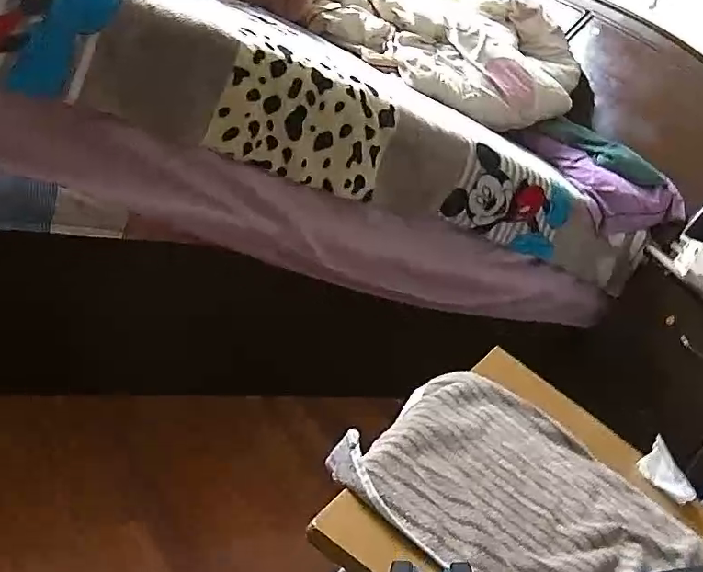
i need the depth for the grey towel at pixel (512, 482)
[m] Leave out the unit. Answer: 0.56
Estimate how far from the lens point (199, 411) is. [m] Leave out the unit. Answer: 0.99
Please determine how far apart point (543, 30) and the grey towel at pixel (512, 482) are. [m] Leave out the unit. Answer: 1.61
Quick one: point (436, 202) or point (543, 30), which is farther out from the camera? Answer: point (543, 30)
